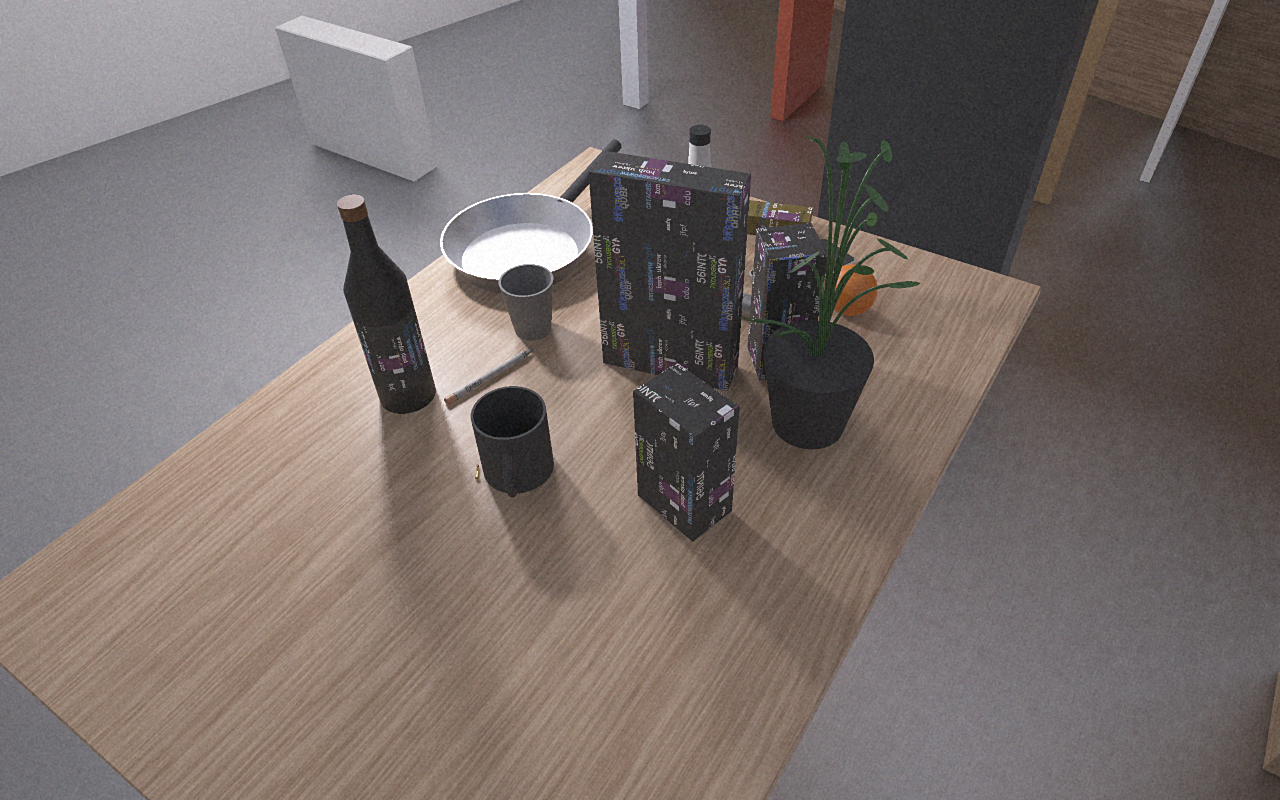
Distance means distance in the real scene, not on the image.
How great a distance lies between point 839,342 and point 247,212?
274.9 centimetres

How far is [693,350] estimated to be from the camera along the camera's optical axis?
1.150 meters

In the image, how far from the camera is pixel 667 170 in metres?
1.013

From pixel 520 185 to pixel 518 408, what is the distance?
233.1 centimetres

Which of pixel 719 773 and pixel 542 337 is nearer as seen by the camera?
pixel 719 773

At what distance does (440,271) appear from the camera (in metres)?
1.392

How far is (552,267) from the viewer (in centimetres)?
138.5

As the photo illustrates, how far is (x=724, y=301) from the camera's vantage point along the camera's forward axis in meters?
1.077

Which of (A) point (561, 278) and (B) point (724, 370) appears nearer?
(B) point (724, 370)

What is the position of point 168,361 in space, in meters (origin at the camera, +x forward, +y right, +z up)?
(2.596, -1.398, 0.114)

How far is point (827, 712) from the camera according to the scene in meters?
1.769

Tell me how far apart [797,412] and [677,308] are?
0.202 m

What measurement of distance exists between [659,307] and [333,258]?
214.2cm

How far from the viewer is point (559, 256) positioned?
1406 millimetres

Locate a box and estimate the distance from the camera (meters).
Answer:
[670, 264], 1.066 meters

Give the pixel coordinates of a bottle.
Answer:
(384, 316)

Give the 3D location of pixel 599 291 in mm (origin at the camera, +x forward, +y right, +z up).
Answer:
(1137, -53, 141)

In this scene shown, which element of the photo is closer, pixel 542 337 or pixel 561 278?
pixel 542 337

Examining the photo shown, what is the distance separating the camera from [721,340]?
112.2cm
